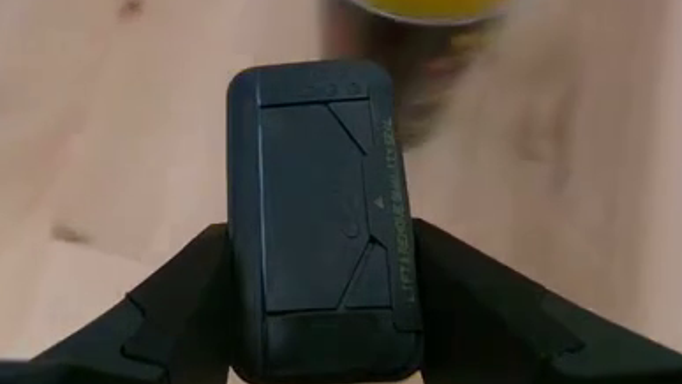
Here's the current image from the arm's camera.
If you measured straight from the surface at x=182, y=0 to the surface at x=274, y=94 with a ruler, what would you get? ~141 mm.
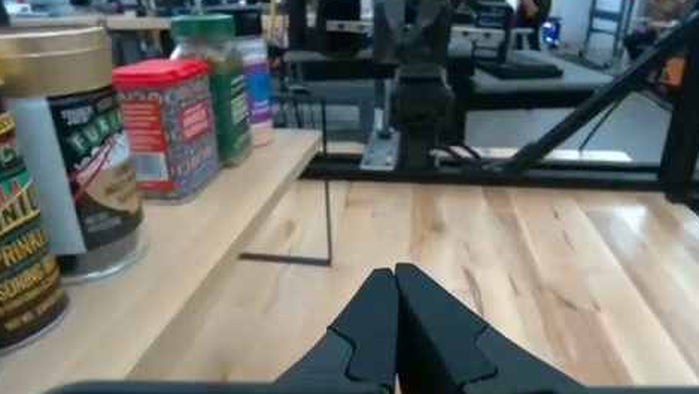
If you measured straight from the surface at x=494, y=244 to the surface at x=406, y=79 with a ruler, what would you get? ~253 mm.
